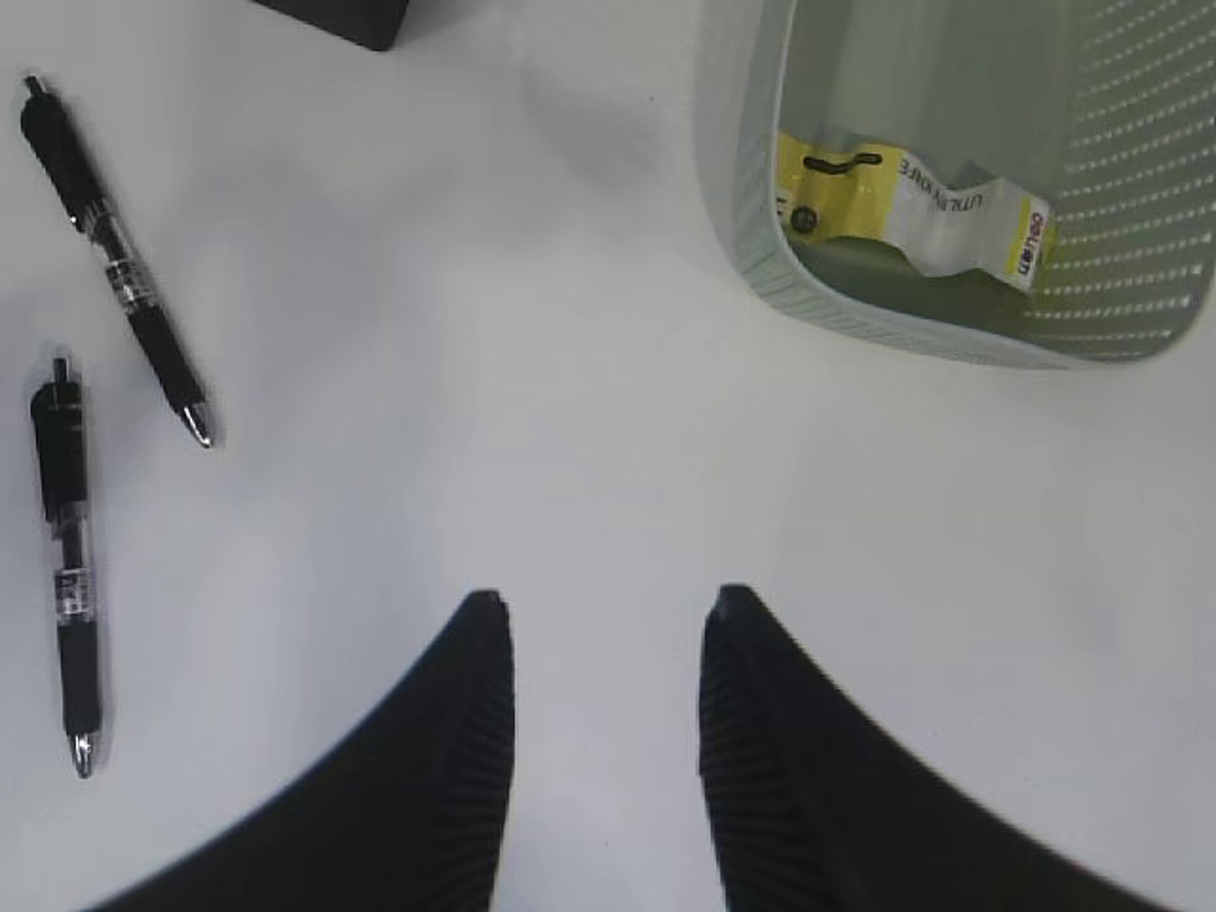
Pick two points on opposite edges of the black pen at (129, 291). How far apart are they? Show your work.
True size ≈ 14.8 cm
Endpoints: (25, 81), (208, 448)
Size in pixels = √((208 - 25)² + (448 - 81)²) = 410 px
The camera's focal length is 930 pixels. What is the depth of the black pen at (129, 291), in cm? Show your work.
Distance = focal length · true size / size in pixels = 930 · 14.8 / 410 = 33.6 cm
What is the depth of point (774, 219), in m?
0.279
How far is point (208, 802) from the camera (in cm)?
33.9
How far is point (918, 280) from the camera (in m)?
0.373
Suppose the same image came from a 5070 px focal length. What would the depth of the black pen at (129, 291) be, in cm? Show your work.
Distance = focal length · true size / size in pixels = 5070 · 14.8 / 410 = 183.0 cm
